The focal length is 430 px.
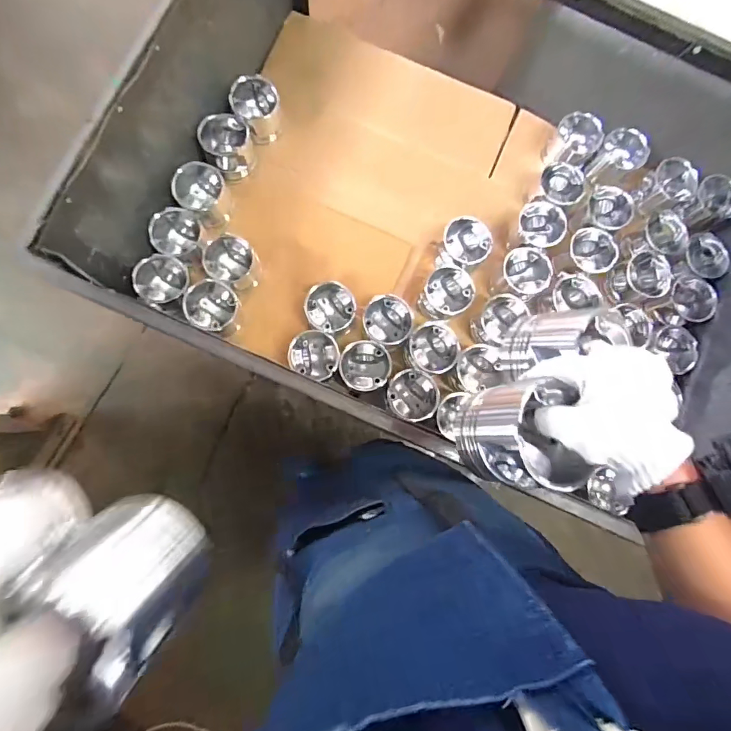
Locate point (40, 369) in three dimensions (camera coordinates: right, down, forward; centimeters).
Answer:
(-93.5, 1.0, 123.7)

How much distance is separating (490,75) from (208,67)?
868 millimetres

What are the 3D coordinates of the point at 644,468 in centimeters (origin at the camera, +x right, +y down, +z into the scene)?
(21.1, 7.8, 32.5)

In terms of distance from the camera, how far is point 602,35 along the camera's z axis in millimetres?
942

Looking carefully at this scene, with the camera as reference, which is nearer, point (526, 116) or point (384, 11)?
point (526, 116)

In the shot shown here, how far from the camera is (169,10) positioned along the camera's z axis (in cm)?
62.9

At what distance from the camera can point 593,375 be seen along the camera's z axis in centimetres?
36.2

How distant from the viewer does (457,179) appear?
0.95 metres

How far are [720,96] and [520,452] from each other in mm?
885

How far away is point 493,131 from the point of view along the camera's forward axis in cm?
94.9

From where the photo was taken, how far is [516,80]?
1216mm

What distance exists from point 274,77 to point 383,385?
702 mm

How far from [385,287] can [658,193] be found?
60.3cm

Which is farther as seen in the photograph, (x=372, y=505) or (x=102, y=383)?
(x=102, y=383)

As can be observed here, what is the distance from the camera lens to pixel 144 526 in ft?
1.01

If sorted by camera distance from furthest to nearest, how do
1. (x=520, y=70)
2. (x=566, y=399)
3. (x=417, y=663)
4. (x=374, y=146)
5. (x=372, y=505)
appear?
(x=520, y=70) > (x=374, y=146) > (x=372, y=505) > (x=566, y=399) > (x=417, y=663)

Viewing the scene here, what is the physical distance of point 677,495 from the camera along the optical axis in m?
0.32

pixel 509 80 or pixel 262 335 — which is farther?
pixel 509 80

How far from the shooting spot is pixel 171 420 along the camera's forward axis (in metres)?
1.39

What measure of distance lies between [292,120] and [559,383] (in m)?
0.84

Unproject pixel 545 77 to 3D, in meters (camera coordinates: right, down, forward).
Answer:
(0.474, -0.758, 1.130)

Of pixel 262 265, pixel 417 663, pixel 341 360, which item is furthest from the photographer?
pixel 262 265

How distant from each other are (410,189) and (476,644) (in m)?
0.93
